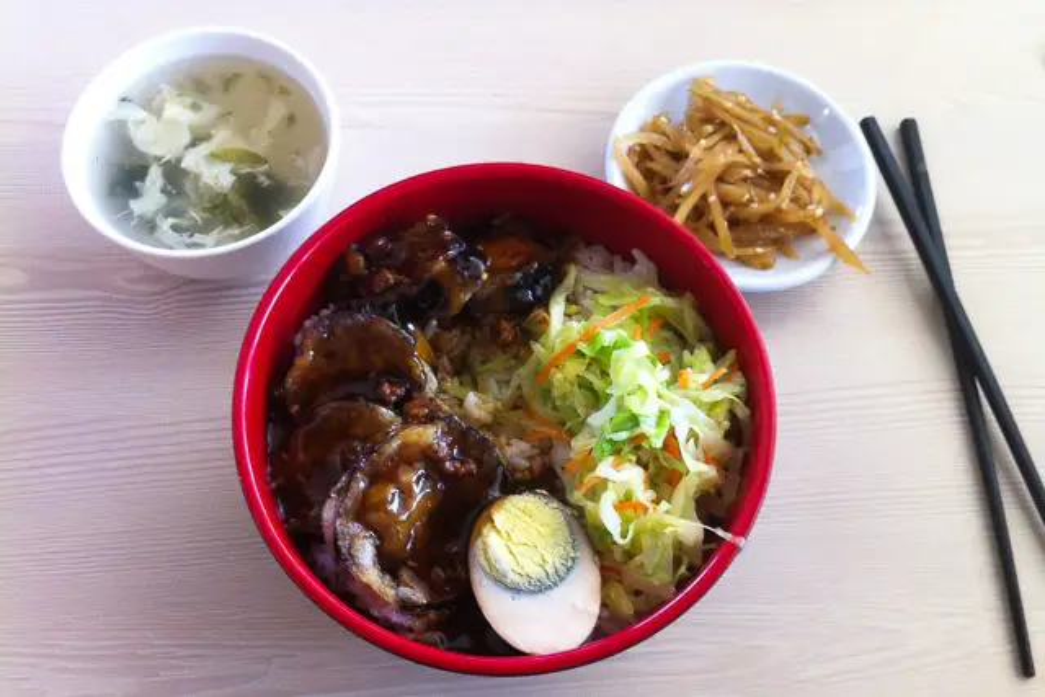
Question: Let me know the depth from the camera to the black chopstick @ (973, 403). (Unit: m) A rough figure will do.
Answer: 0.54 m

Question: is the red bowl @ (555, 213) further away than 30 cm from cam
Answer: Yes

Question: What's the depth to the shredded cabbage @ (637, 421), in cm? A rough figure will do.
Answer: 46 cm

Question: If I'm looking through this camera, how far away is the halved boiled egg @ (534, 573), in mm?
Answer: 453 mm

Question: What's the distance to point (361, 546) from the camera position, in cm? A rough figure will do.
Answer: 45 cm

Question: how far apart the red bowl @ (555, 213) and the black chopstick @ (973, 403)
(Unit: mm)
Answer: 176 mm

